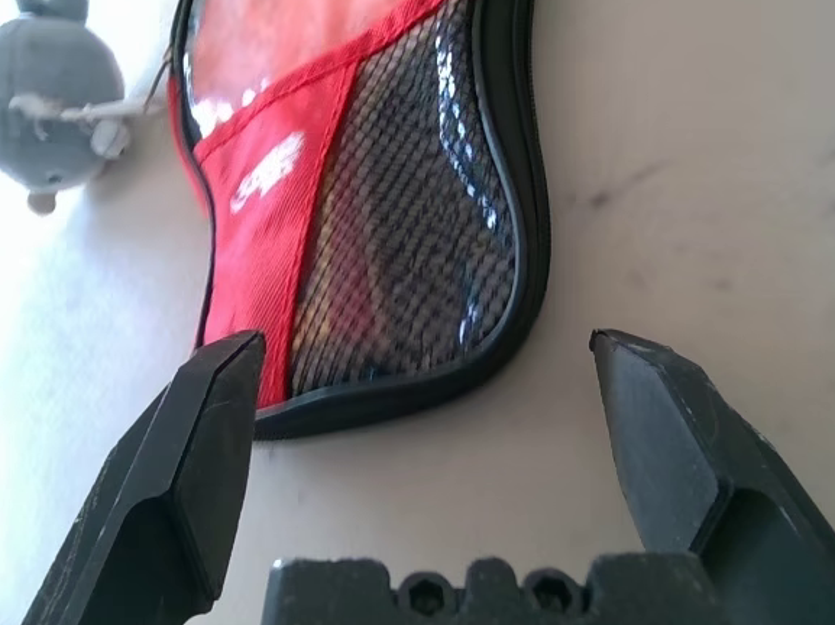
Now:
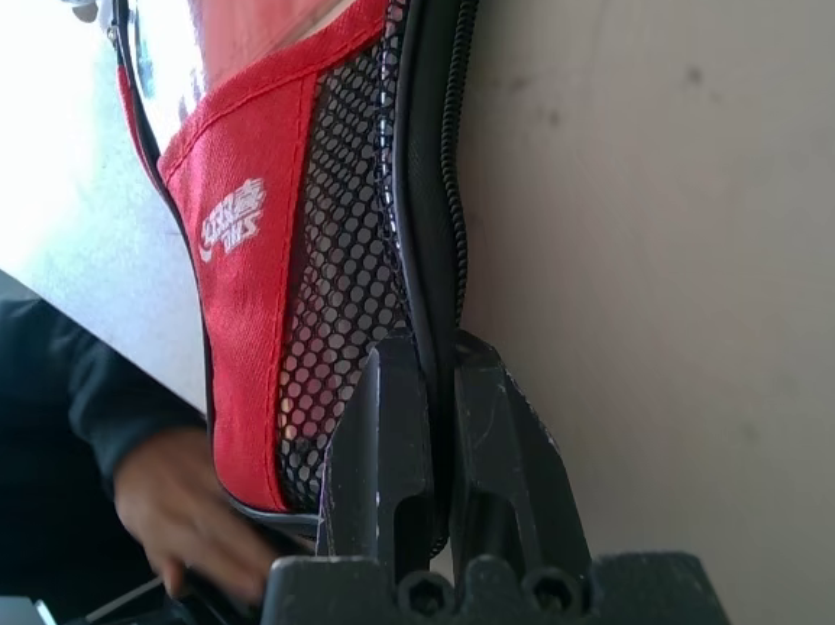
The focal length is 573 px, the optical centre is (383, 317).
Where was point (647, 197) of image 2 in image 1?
out of view
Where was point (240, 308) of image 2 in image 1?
moved
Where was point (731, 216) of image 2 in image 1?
out of view
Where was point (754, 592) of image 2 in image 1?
out of view
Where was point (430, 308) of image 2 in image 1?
moved
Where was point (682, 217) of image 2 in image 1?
out of view
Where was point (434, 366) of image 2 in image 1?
moved
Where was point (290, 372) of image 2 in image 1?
moved
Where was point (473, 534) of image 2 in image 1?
on the gripper
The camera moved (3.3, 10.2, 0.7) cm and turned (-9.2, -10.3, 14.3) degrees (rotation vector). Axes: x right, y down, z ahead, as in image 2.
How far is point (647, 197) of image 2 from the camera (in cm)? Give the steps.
Same point in image 1: out of view, so can't triangulate
Depth ≈ 10.1 cm
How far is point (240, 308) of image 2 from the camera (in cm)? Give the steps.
Same point in image 1: it moved, so can't triangulate
Depth ≈ 14.8 cm
